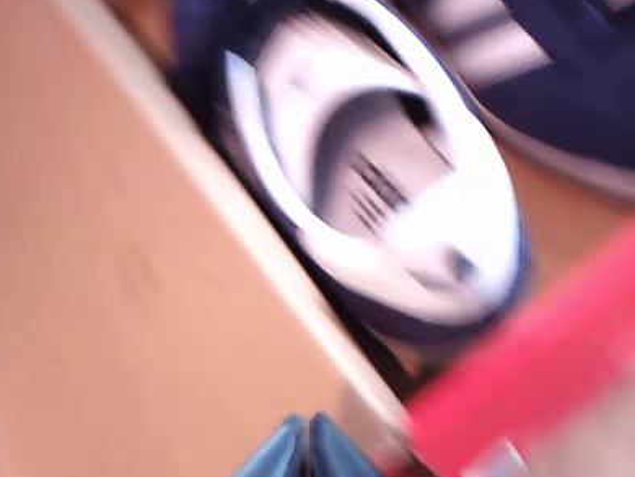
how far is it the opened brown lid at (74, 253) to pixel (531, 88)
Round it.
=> 20 cm
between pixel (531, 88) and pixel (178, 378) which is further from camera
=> Pixel (531, 88)
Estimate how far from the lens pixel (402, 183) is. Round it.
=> 31 cm
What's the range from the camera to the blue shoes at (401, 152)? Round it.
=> 31 cm
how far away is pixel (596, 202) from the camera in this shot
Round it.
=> 31 cm
